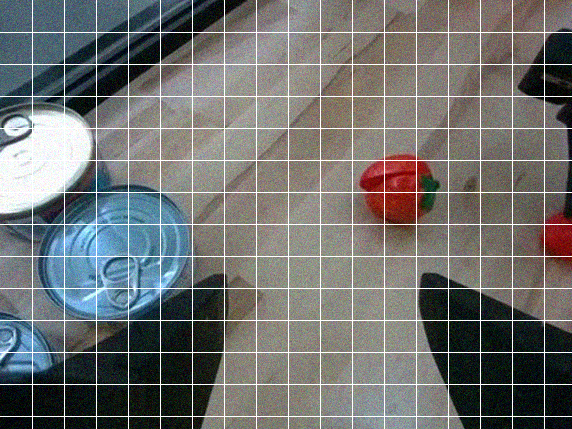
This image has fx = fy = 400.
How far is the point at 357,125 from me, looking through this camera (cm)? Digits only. 32.4
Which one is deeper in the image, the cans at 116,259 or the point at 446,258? point at 446,258
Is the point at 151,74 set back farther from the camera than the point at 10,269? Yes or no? yes
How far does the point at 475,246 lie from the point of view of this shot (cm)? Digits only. 27.4
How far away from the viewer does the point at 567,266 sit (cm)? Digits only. 26.9
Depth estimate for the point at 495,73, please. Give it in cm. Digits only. 36.2
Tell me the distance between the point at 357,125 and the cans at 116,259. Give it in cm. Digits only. 20.9
